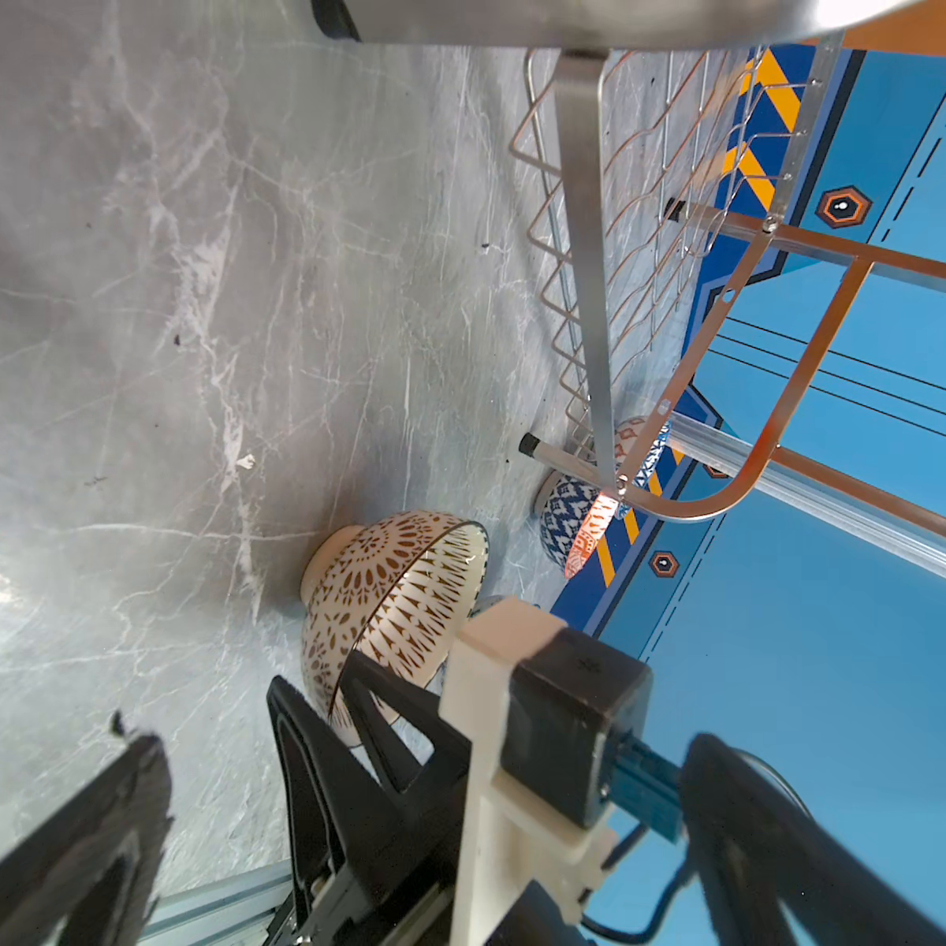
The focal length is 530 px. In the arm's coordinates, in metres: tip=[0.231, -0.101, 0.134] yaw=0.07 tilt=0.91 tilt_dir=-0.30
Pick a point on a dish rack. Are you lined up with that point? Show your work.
Dish rack: at (635, 139)
Where the gripper would land if it went straight down: (84, 450)
Offset right in the image ≈ 0.358 m
Offset up in the image ≈ 0.009 m
Image right, in the arm's axes = (cos(yaw), sin(yaw)) = (cos(0.07), sin(0.07)) = (0.998, 0.070)
Image up, in the arm's axes = (-sin(yaw), cos(yaw)) = (-0.070, 0.998)
Move = offset right * image right + offset up * image up = 0.358 * (0.998, 0.070) + 0.009 * (-0.070, 0.998) = (0.357, 0.034) m
New position = tip + move = (0.231, -0.101) + (0.357, 0.034) = (0.588, -0.067) m
Distance to move = sqrt(0.357^2 + 0.034^2) = 0.359 m
Lined up (within 0.02 m)? 0.359 >= 0.02, so no
